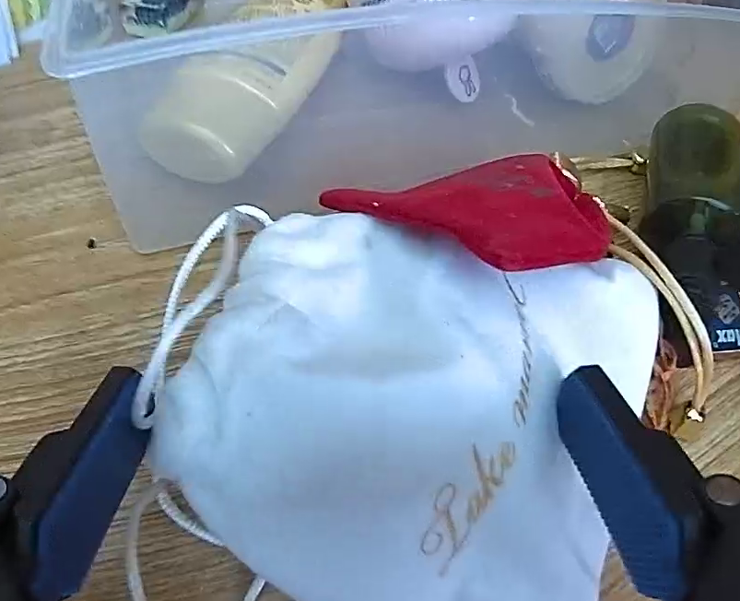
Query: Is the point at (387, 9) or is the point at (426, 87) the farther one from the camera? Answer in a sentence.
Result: For the point at (387, 9) versus the point at (426, 87), the deeper object is the point at (426, 87).
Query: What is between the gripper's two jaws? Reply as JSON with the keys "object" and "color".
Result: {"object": "drawstring bag", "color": "white"}
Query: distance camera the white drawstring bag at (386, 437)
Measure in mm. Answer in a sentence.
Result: The distance from the camera to the white drawstring bag at (386, 437) comes out to 100 millimeters.
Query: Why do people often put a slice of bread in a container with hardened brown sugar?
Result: The sugar takes up moisture from the bread and becomes soft again.
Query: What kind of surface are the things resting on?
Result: They are resting on a surface with a wood-grain look.
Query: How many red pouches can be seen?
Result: There is one red pouch.
